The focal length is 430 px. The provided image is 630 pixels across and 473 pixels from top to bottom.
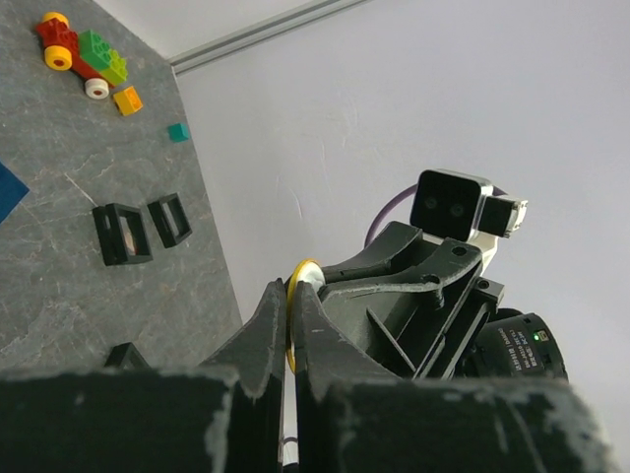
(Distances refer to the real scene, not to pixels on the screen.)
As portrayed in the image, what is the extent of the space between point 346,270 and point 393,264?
0.046 m

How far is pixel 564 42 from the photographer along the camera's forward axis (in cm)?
77.7

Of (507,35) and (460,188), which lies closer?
(460,188)

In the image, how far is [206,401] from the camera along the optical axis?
3.2 cm

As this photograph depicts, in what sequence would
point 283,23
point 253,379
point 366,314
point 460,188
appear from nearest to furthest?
point 253,379, point 366,314, point 460,188, point 283,23

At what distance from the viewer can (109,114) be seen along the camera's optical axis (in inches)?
22.32

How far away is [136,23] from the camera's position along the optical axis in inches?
28.29

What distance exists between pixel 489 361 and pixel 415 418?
10.78 inches

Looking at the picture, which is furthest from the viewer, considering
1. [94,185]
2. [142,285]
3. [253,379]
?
[142,285]

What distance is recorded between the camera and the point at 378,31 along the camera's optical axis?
826mm

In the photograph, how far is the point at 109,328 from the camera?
44.7 cm

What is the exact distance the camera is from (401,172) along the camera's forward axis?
0.814m

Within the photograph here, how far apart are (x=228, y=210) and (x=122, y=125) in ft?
1.005

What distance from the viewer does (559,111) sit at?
2.548ft

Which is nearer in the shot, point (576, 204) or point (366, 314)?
point (366, 314)

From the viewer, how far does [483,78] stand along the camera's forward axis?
795mm

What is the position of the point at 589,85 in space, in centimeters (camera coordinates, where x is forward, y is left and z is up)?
(77.0, -48.6, 26.8)

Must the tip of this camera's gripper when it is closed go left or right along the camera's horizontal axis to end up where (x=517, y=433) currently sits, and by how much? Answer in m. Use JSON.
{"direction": "right", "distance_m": 0.023}

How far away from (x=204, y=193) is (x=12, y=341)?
527 millimetres

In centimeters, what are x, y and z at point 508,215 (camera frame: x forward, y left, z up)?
(26.7, -11.9, 1.3)

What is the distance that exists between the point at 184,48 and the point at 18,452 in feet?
3.068

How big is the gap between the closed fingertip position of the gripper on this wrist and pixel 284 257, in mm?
697

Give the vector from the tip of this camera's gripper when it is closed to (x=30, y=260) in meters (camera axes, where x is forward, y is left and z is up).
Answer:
(0.219, 0.248, -0.003)

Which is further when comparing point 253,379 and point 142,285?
point 142,285

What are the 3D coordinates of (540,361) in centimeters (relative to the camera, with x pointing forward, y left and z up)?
(26.8, -14.0, -7.7)

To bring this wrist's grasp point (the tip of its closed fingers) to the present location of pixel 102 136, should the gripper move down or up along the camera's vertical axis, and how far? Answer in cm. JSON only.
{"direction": "up", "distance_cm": 14.8}
